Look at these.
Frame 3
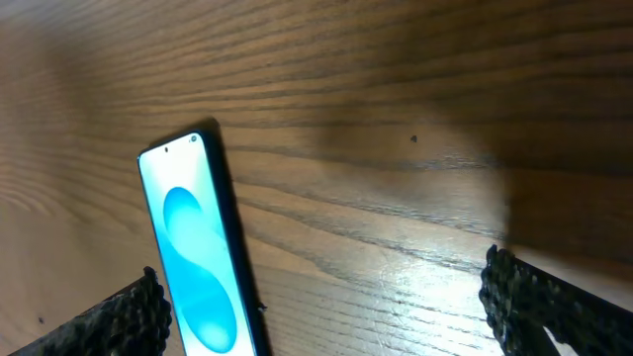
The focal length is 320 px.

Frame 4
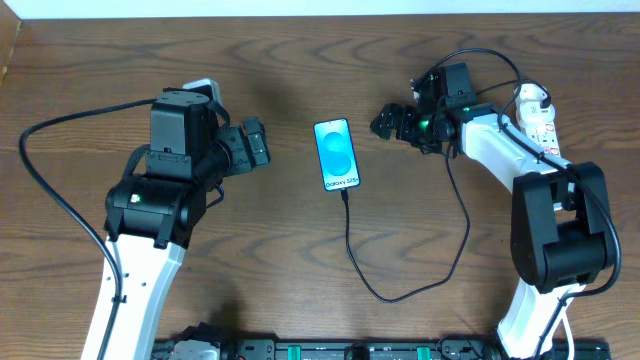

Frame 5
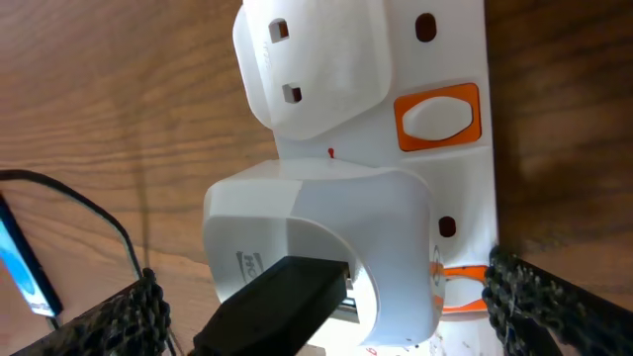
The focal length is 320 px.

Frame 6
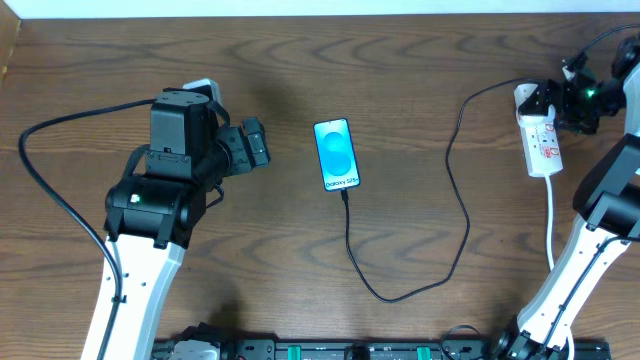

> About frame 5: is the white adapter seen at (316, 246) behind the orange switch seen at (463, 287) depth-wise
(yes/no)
no
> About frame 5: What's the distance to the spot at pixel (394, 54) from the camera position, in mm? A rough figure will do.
82
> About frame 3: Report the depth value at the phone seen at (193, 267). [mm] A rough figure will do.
186
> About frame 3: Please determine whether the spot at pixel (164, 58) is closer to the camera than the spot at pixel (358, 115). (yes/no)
no
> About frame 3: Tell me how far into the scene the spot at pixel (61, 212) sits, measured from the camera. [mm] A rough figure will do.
308
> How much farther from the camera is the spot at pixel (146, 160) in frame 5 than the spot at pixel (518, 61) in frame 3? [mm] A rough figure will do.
94
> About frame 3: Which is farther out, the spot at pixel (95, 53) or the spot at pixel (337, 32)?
spot at pixel (95, 53)
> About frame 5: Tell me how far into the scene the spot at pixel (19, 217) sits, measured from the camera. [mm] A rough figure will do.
315
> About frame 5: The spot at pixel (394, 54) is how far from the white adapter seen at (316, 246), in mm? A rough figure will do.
52
